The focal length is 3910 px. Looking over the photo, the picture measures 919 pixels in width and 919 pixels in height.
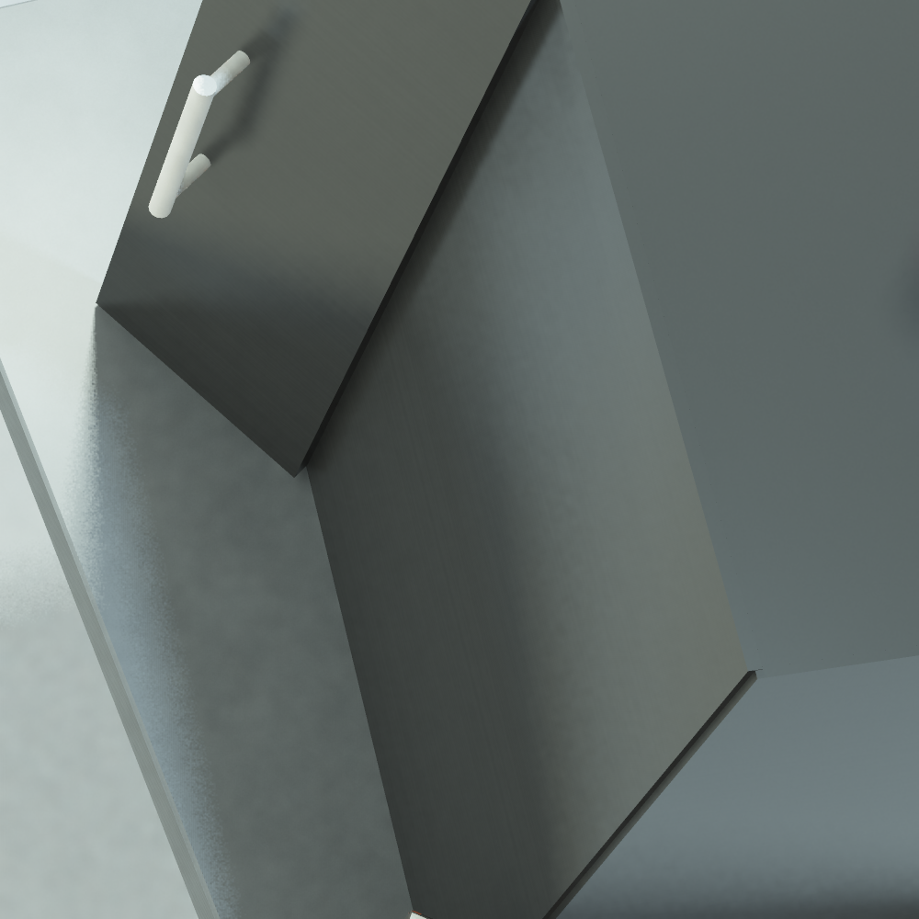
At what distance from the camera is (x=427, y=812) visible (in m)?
1.908

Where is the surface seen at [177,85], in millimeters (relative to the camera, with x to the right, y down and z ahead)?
(-133, -176, 1842)

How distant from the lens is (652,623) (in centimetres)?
158.6

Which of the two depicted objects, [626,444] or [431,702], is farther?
[431,702]

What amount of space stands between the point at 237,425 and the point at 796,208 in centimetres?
51.7

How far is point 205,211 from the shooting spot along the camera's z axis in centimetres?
190.6

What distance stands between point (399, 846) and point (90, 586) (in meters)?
0.205

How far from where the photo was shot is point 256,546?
2.014 m

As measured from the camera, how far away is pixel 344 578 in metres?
1.997

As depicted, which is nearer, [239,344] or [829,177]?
[829,177]

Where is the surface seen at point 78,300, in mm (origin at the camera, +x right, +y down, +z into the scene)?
(-199, -83, 2048)

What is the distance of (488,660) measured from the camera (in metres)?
1.792

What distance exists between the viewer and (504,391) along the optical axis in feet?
5.666

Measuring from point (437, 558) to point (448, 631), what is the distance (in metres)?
0.035

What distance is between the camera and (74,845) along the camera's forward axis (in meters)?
2.727

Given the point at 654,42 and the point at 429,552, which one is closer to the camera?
the point at 654,42

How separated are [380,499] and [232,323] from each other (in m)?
0.122

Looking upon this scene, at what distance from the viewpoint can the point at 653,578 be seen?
157.9 cm

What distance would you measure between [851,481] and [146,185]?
513 mm

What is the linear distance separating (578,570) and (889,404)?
0.565ft

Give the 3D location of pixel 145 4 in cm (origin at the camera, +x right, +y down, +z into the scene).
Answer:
(-17.1, -24.8, 213.4)
